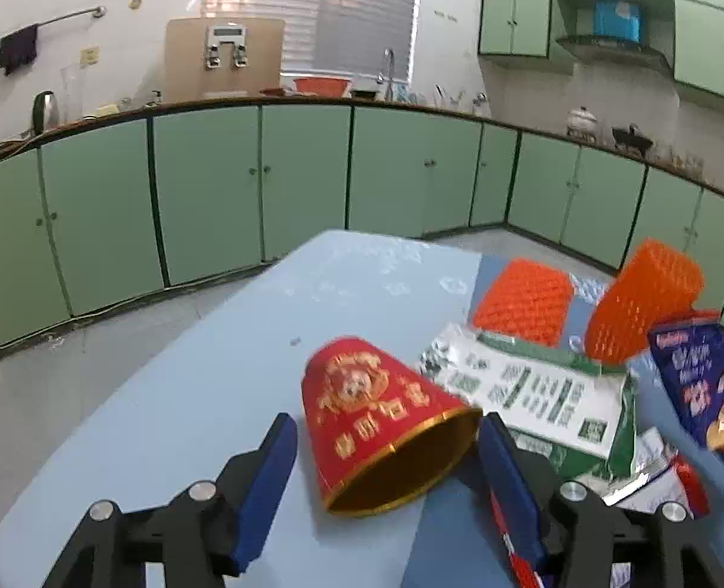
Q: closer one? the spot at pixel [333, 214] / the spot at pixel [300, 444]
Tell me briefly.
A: The spot at pixel [300, 444], I think.
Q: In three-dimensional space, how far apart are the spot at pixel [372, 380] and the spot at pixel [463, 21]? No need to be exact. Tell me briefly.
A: Straight line: 307 cm.
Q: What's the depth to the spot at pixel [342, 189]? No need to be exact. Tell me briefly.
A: Roughly 168 cm from the viewpoint.
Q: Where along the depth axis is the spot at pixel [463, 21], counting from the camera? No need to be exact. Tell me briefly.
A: It's roughly 220 cm from the lens.
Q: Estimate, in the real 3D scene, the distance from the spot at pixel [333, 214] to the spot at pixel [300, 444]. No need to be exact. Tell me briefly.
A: approx 159 cm
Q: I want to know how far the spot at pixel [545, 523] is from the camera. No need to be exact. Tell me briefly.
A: The spot at pixel [545, 523] sits about 6 cm away.
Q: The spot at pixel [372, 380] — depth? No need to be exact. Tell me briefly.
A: I'd estimate 17 cm.
